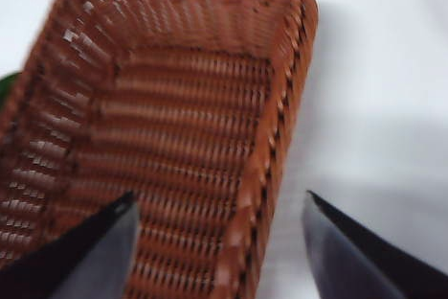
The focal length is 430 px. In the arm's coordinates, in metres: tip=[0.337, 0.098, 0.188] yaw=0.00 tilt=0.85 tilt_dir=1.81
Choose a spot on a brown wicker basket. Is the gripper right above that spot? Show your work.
Brown wicker basket: pixel (157, 89)
Where the gripper would land: (288, 281)
Error right in the picture ≈ -0.090 m
Error up in the picture ≈ 0.138 m
Picture right, in the arm's axes = (cos(yaw), sin(yaw)) = (cos(0.00), sin(0.00)) = (1.000, 0.000)
Picture up, in the arm's axes = (-sin(yaw), cos(yaw)) = (0.000, 1.000)
Move = error right × picture right + error up × picture up = -0.090 × (1.000, 0.000) + 0.138 × (0.000, 1.000) = (-0.090, 0.138) m
Goal = tip + move = (0.337, 0.098) + (-0.090, 0.138) = (0.247, 0.236) m
Distance to move = √((-0.090)² + 0.138²) = 0.165 m
Lined up (within 0.02 m)? 0.165 ≥ 0.02, so no
